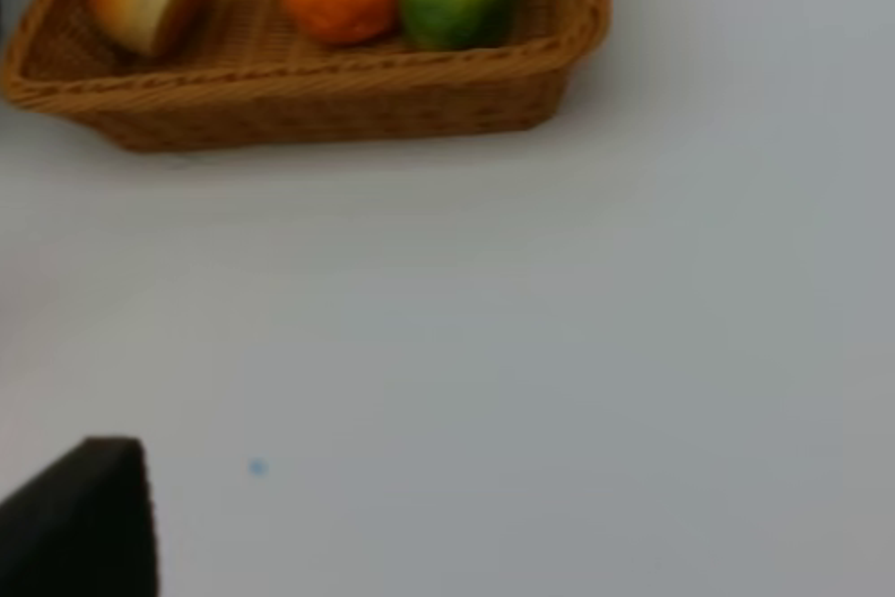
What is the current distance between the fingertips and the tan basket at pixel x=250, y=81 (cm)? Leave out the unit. 41.8
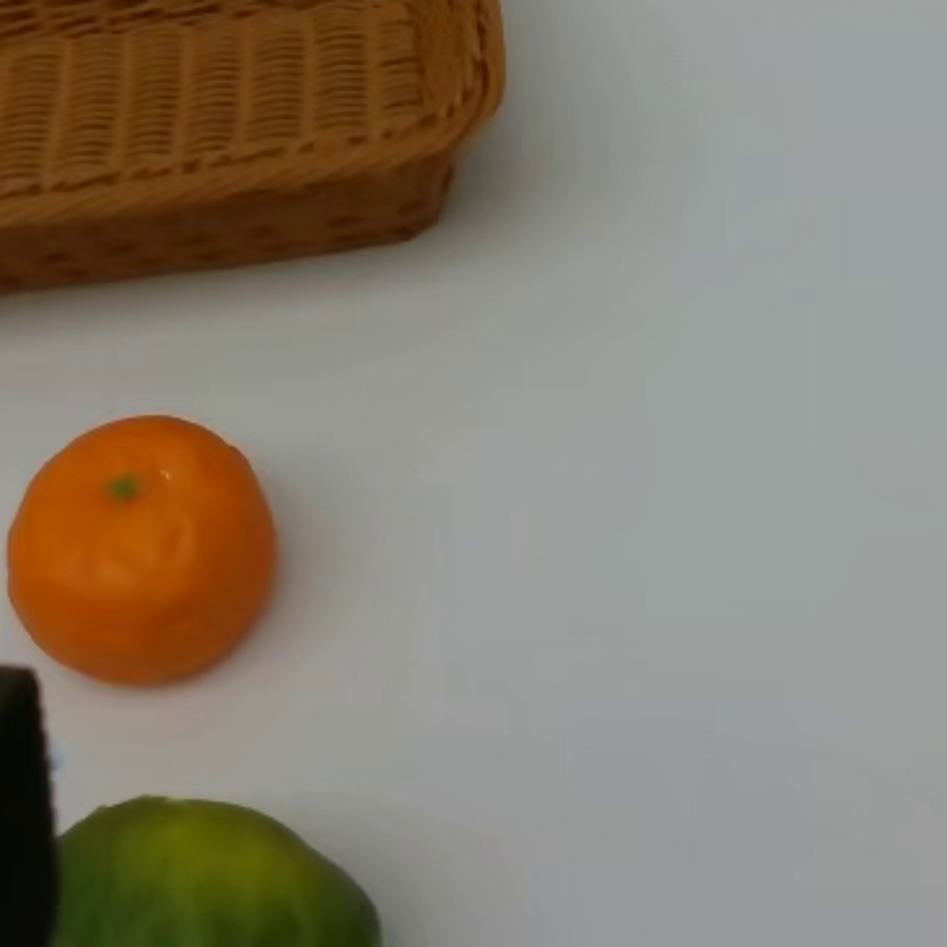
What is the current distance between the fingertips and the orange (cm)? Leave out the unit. 30.5
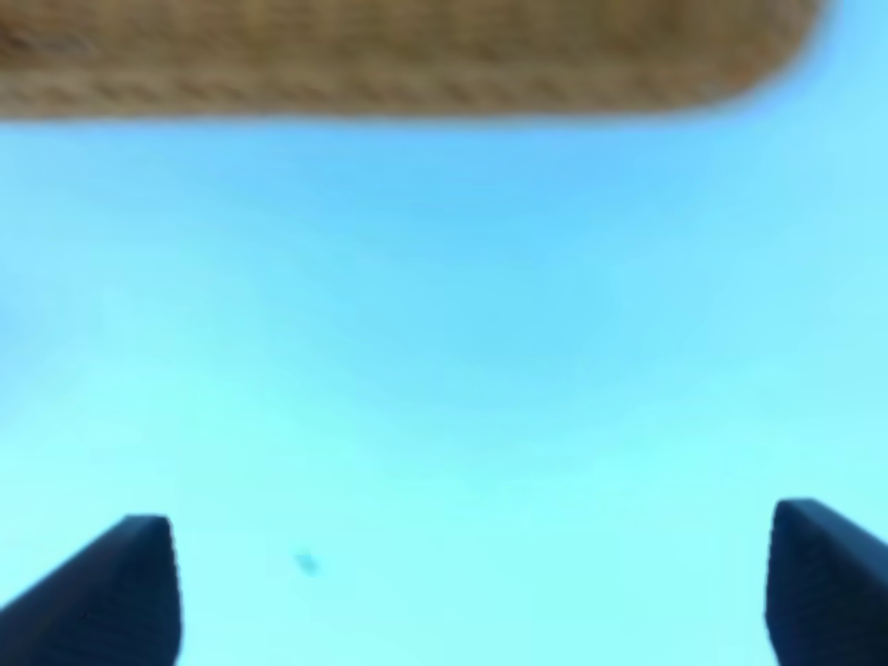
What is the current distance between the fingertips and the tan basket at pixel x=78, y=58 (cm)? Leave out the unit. 22.6
